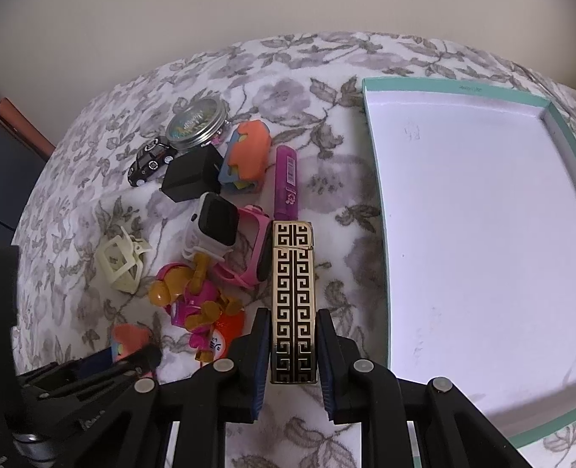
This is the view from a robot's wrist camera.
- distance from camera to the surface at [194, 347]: 14.1 cm
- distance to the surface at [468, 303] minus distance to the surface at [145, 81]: -29.3 cm
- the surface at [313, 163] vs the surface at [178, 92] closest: the surface at [313, 163]
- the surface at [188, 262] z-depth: 20.7 cm
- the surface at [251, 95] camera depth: 27.7 cm
